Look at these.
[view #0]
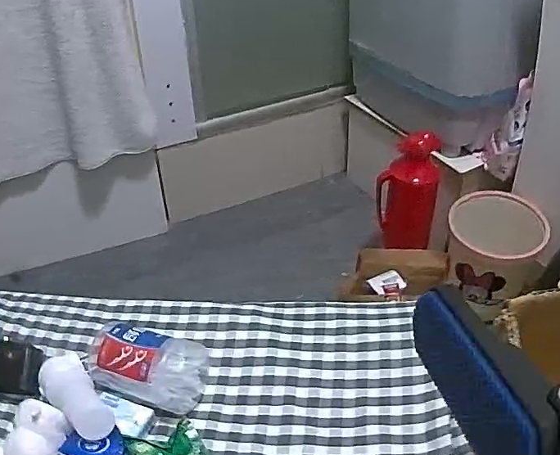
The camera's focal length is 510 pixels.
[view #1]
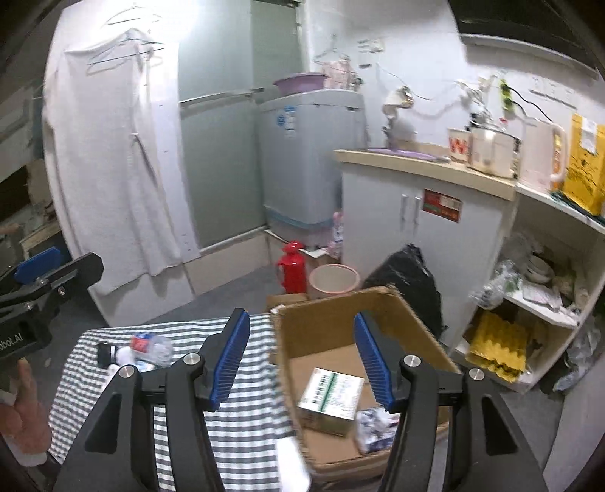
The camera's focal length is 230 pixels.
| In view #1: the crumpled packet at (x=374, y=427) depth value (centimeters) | 26.5 |
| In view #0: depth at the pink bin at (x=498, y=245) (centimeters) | 104.2 |
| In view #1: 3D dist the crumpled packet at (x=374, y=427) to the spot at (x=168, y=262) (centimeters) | 123.4 |
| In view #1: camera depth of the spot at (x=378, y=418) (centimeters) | 26.5 |
